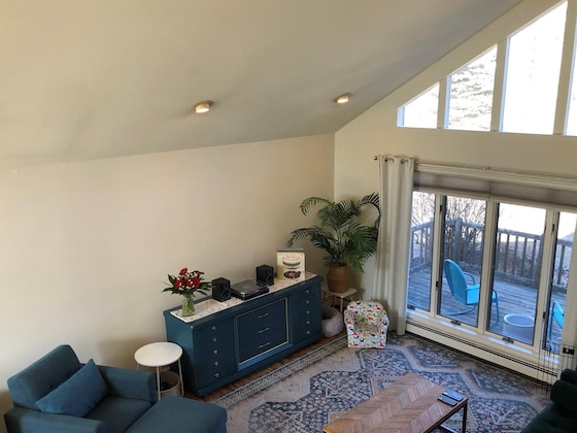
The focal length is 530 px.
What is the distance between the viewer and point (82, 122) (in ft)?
11.8

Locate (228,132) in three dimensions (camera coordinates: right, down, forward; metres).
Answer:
(-0.57, -0.80, 4.98)

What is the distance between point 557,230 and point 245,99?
3.05 m

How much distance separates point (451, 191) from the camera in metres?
5.45

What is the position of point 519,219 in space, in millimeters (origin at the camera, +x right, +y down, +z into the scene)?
(2219, 25, 5077)

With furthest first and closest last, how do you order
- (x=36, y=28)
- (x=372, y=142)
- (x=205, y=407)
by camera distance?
(x=372, y=142)
(x=205, y=407)
(x=36, y=28)

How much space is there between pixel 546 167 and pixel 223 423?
11.4 feet

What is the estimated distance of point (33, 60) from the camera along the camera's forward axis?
8.63ft

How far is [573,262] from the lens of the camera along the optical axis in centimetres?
459

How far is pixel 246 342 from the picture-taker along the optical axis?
206 inches

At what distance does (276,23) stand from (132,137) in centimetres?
166

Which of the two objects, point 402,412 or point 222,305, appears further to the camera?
point 222,305

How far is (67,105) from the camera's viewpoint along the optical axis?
3256mm

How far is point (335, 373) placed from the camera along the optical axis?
17.4ft

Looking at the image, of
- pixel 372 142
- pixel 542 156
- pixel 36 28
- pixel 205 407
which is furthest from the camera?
pixel 372 142

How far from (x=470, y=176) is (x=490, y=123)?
0.55 m

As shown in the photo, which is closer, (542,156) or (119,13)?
(119,13)

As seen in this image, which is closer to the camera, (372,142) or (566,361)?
(566,361)

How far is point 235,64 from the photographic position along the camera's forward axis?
11.6 feet

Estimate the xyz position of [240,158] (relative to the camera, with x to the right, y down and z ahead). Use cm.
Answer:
(-50, -61, 553)

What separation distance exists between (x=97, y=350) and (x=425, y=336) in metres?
3.52

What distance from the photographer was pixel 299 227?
6353 millimetres

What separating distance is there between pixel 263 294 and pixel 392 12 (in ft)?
9.72
